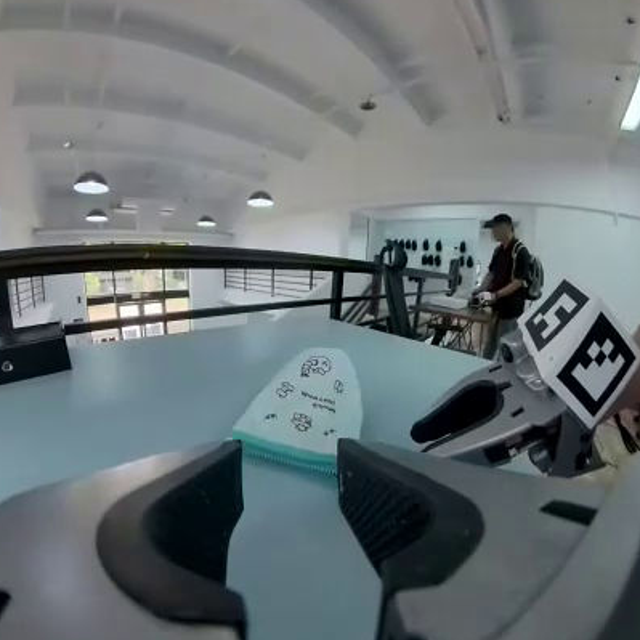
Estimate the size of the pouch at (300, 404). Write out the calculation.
Real size: about 12.5 cm
Edge pixels: (259, 396), (361, 417)
Size in the image = sqrt((361 - 259)^2 + (417 - 396)^2) = 104 px
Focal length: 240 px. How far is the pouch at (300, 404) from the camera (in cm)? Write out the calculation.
Depth = focal length * real size / size in the image = 240 * 12.5 / 104 = 28.8 cm
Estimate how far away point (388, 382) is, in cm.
44.8
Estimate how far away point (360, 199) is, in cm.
451.7
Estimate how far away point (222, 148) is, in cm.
450.4
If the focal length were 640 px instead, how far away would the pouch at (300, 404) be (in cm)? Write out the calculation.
Depth = focal length * real size / size in the image = 640 * 12.5 / 104 = 76.9 cm
